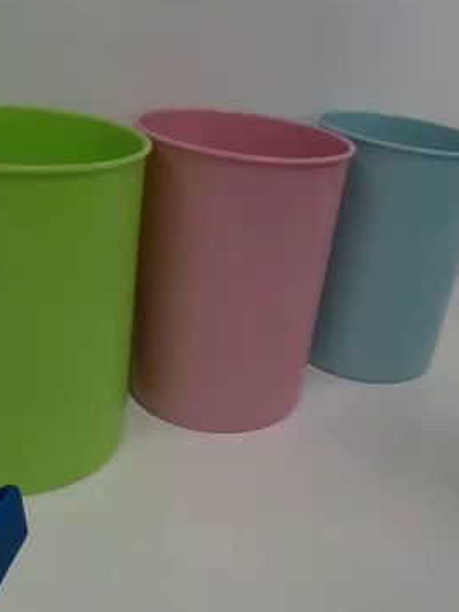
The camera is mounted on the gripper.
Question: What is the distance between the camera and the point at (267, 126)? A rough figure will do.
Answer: 580 mm.

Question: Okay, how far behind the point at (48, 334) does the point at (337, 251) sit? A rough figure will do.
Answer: 187 mm.

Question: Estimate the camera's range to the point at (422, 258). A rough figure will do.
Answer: 588 mm.

